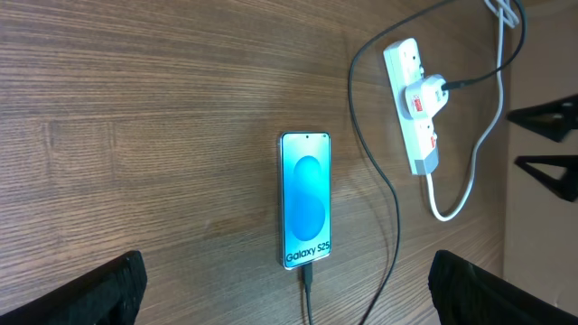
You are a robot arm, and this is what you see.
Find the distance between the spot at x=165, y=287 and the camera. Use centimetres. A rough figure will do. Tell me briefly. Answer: Around 24 cm.
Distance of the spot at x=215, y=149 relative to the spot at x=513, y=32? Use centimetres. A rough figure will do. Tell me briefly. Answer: roughly 88 cm
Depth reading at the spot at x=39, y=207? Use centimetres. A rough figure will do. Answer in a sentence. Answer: The depth is 19 cm.
